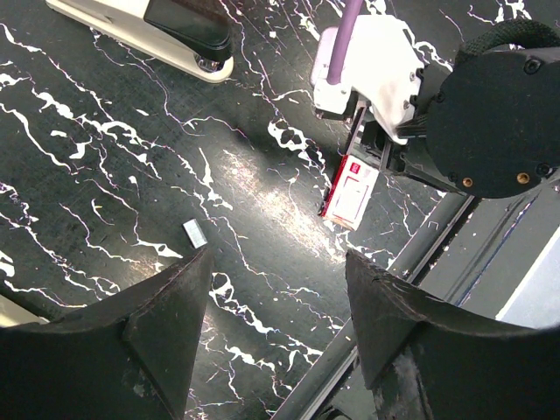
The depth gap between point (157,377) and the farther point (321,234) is 26.6 centimetres.
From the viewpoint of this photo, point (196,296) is 12.6 centimetres away.
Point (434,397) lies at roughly 6.7 centimetres from the camera.
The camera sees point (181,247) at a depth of 31.4 centimetres.
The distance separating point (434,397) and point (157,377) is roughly 6.6 centimetres.
